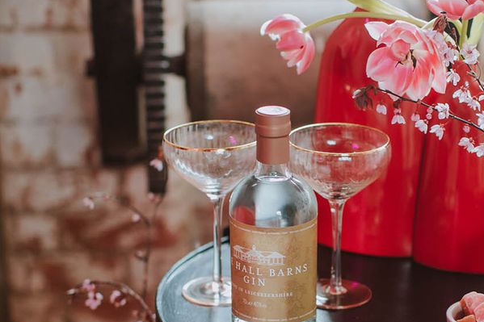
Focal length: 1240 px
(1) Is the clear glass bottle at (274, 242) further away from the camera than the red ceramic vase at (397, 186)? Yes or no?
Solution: No.
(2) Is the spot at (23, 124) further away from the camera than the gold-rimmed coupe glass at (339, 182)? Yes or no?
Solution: Yes.
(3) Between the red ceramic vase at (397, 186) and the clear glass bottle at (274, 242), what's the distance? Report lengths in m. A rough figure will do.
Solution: Around 0.24 m.
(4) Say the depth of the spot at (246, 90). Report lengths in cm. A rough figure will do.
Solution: Around 184 cm.
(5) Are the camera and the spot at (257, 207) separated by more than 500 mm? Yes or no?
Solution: Yes.
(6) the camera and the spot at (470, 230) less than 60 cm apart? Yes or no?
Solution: No.
